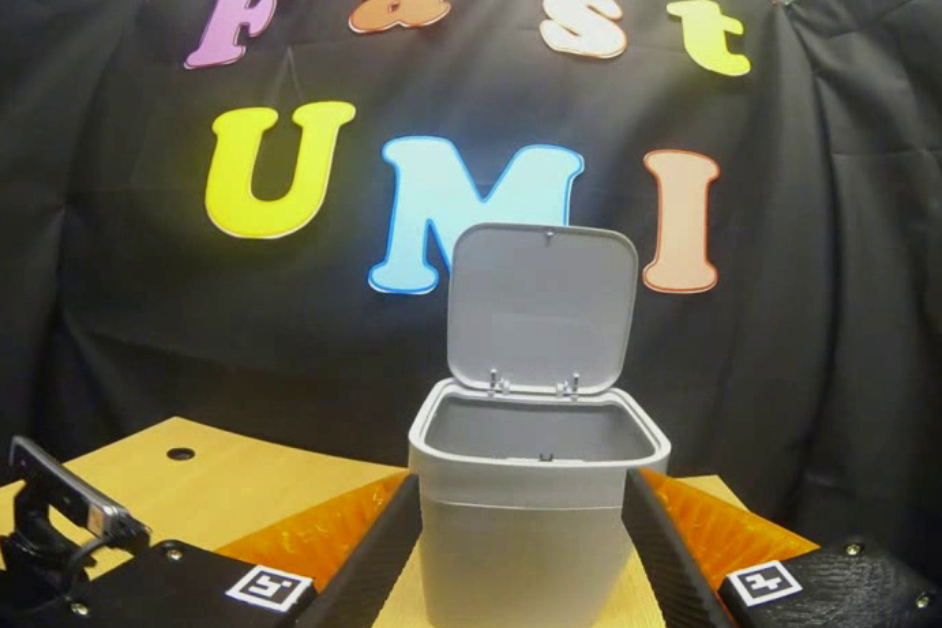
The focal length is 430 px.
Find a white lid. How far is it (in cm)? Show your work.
Pixel: (544, 278)
Opposite edges: (448, 304), (632, 313)
Apparent size = √((632 - 448)² + (313 - 304)²) = 184 px
Real size ≈ 19.0 cm
Depth = focal length · real size / apparent size = 430 · 19.0 / 184 = 44.4 cm
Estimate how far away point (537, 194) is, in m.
0.71
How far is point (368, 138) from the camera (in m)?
0.68
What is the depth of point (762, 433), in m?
0.79
